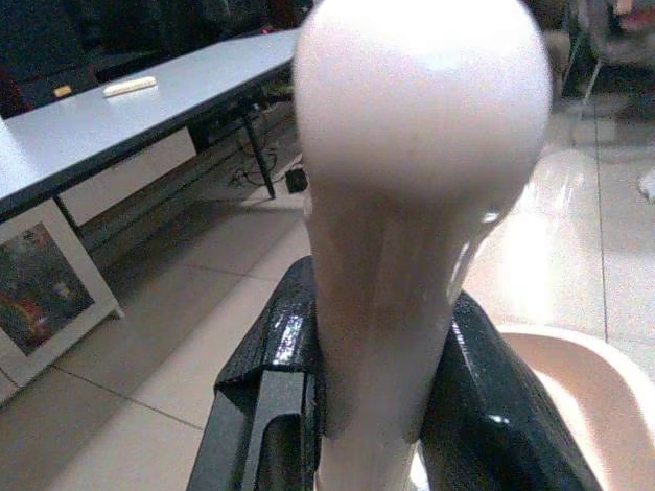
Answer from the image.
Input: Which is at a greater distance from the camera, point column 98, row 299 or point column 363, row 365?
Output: Point column 98, row 299.
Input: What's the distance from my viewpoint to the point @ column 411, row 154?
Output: 58mm.
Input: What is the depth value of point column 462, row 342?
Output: 67mm.
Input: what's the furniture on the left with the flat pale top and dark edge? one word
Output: Table
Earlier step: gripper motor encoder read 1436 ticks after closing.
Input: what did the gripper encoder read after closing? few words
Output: 1436 ticks
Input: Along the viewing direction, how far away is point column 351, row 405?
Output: 68mm.
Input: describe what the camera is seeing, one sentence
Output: A black gripper is around a pale, shiny, round-topped object above a tiled floor, with a light-topped table on the left and a beige rounded item at lower right.
